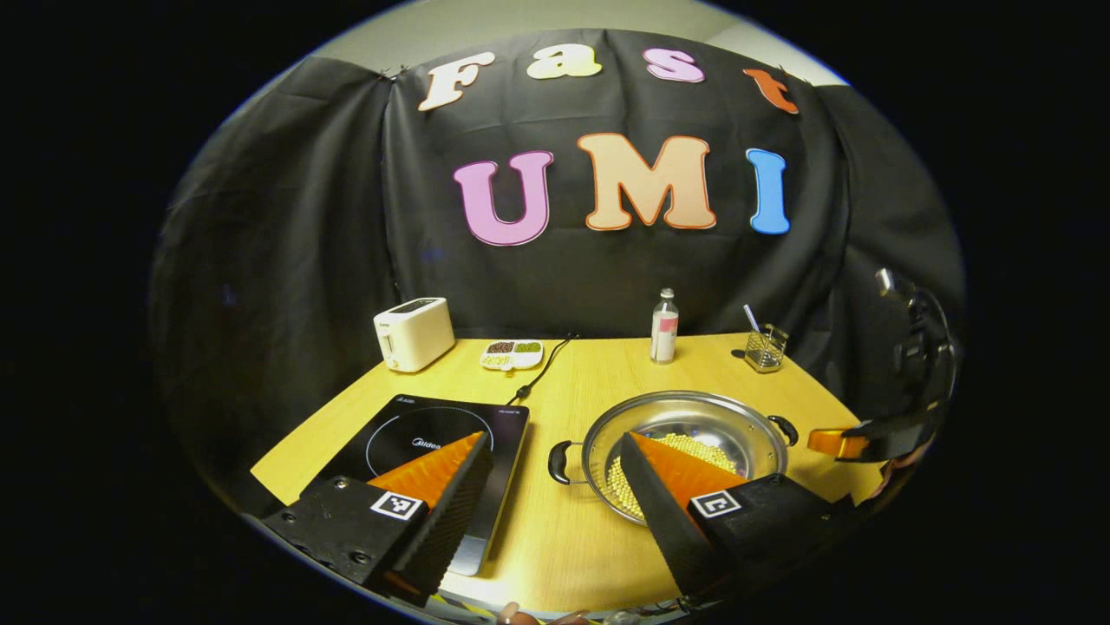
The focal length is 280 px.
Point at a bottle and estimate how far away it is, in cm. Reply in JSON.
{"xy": [664, 326], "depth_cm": 59.0}
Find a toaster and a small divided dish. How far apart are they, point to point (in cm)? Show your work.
Toaster: at (414, 333), depth ≈ 61.9 cm
Small divided dish: at (512, 353), depth ≈ 70.5 cm
Gap in the image plane ≈ 24.5 cm
Depth gap = 70.5 − 61.9 = 8.6 cm
Straight-line distance = √(gap in the image plane² + depth gap²) = √(24.5² + 8.6²) = 26.0 cm
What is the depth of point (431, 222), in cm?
75.4
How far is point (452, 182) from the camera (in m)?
0.697
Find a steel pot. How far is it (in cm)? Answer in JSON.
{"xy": [685, 438], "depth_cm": 33.2}
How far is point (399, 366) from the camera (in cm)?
61.7
